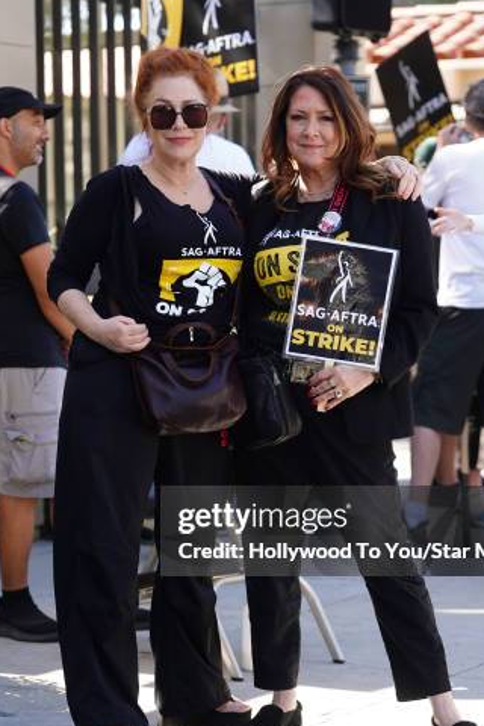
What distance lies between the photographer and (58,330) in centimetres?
661

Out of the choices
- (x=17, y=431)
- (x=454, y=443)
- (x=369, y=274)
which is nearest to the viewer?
(x=369, y=274)

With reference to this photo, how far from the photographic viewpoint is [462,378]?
27.9 ft

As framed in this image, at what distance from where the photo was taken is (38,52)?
8412 millimetres

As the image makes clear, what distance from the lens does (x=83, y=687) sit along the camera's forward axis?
4.98 metres

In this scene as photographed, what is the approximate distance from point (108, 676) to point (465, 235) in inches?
161

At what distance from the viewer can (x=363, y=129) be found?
16.5 feet

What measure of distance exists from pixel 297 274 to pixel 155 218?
420 millimetres

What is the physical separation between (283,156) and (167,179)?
345mm

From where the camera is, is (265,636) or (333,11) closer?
(265,636)

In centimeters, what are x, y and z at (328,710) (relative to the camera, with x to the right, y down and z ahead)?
(27, 107, 560)

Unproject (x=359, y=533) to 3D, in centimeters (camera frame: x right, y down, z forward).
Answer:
(32, 47, 503)

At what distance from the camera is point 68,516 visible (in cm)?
504

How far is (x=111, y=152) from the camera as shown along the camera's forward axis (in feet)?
29.7

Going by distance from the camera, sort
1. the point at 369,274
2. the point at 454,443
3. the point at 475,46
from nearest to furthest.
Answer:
the point at 369,274 → the point at 454,443 → the point at 475,46

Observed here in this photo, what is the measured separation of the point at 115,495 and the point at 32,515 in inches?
70.8

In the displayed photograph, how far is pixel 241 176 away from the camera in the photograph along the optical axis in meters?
5.35

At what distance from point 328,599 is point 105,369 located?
8.90 ft

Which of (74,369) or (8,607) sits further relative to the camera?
(8,607)

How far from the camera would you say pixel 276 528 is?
509cm

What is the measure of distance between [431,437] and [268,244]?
3.59 metres

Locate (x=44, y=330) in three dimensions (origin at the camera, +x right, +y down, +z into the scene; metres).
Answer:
(-0.72, -0.12, 6.65)

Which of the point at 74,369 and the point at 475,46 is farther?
the point at 475,46
